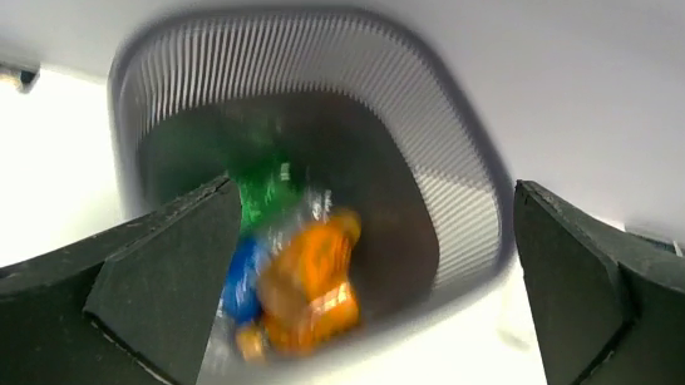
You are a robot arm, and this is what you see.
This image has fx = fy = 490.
Seen in this image, does the gripper lie right or left of the stubby orange plastic bottle at (307, 268)? Answer: right
Does the distance from the fingertips to the green plastic bottle at (261, 187), in a straight line, come to more than 30 in? Answer: no
With the stubby orange plastic bottle at (307, 268) as the fixed target, is the green plastic bottle at (261, 187) moved down or up in the image? Answer: down
